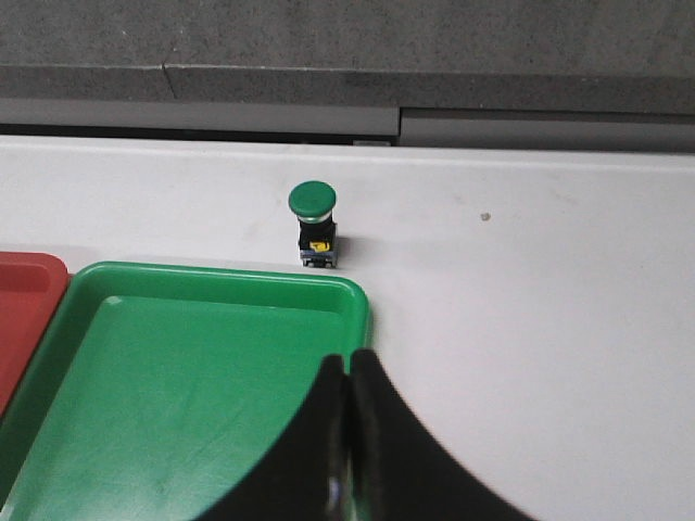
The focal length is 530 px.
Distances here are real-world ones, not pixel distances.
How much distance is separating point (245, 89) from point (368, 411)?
47.8 cm

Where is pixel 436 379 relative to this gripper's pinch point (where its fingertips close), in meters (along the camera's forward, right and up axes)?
(0.289, 0.067, -0.068)

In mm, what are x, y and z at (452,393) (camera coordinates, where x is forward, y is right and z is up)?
(399, 80, -108)

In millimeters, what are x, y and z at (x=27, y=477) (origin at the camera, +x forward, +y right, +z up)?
(374, -220, -159)

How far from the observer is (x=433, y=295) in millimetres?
451

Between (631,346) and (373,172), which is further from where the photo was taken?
(373,172)

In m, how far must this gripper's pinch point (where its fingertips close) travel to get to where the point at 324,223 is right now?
0.318

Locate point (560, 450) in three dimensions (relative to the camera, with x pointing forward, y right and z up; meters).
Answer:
(0.369, 0.148, -0.139)

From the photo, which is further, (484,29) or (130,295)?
(484,29)

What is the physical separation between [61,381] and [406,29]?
436 millimetres

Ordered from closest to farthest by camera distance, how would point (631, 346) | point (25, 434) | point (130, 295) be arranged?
point (25, 434) < point (631, 346) < point (130, 295)

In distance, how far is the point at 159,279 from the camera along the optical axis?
1.482 feet

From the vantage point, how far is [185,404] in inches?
15.89

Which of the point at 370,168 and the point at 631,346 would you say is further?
the point at 370,168

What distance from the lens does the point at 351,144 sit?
1.912 ft

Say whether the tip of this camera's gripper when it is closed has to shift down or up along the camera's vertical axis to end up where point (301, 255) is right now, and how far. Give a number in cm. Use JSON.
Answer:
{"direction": "up", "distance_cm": 2.5}

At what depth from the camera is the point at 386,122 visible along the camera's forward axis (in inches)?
21.85

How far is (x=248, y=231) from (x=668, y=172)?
1.340ft

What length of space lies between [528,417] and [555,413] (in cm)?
2.0

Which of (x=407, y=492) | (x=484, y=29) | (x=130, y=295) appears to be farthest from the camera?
(x=484, y=29)

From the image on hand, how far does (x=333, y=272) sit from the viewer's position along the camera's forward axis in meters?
0.470

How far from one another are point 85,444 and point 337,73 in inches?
14.45

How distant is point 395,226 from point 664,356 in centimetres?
23.7

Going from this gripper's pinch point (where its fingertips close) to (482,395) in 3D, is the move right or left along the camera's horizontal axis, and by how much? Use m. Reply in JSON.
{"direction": "right", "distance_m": 0.099}

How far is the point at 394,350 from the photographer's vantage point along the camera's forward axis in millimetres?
422

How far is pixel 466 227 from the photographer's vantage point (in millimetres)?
494

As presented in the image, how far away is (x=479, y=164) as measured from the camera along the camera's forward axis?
0.544 meters
